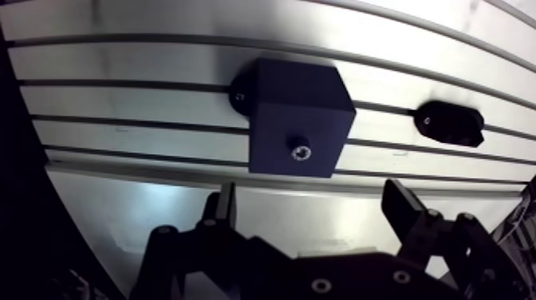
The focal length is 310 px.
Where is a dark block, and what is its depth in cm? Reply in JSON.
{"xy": [302, 111], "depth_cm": 21.9}
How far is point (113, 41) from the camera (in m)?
0.24
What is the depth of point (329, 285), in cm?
8.1
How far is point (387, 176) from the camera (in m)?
0.38
